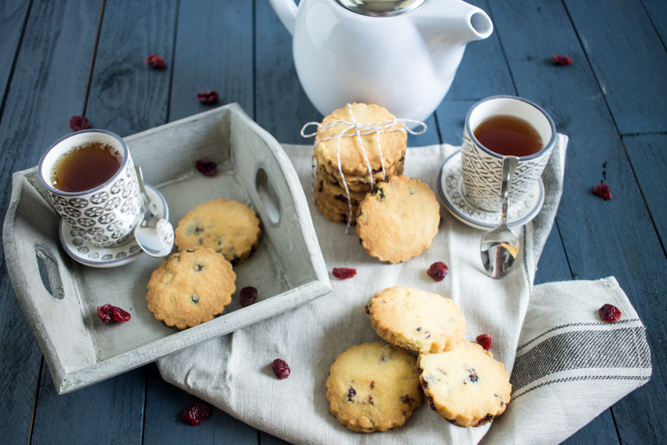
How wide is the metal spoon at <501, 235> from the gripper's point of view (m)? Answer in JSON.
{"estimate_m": 0.025}
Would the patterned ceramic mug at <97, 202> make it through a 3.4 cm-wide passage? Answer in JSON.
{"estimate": false}
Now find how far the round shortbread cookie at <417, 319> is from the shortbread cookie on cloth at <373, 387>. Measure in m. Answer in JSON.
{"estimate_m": 0.059}
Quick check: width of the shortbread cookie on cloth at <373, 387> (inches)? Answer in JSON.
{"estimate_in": 2.7}
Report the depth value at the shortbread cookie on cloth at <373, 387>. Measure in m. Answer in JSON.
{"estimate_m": 0.508}
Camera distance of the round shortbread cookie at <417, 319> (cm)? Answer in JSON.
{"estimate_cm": 51.3}
